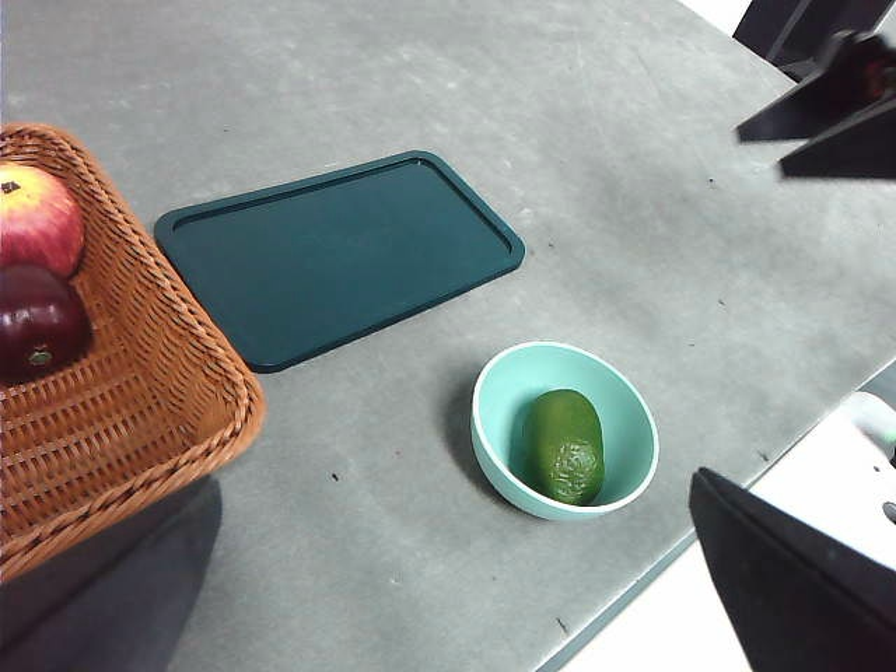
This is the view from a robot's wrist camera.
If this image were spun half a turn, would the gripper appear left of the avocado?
no
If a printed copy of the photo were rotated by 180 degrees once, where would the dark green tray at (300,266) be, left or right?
right
